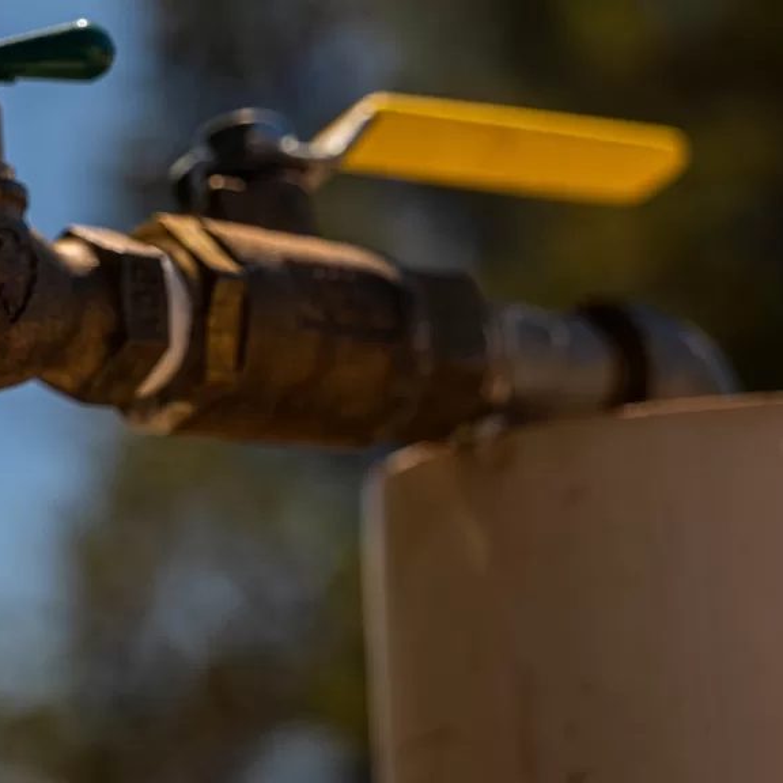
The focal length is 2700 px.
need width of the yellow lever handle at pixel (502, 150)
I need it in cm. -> I'd put it at 1.8cm.
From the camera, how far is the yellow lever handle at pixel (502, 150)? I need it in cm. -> The camera is 56.8cm from the yellow lever handle at pixel (502, 150).
